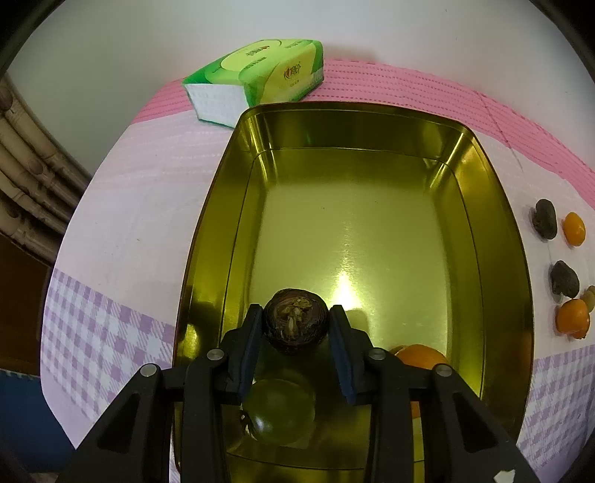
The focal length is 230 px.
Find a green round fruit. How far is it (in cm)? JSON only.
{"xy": [279, 412], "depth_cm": 8.4}
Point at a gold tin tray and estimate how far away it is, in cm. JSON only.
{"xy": [238, 186], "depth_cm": 14.5}
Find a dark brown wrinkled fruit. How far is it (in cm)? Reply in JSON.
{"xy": [296, 318], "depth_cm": 10.7}
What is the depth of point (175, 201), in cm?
17.5
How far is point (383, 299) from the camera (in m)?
0.129
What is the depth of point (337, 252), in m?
0.143
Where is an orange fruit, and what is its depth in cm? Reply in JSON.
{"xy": [420, 359], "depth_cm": 8.8}
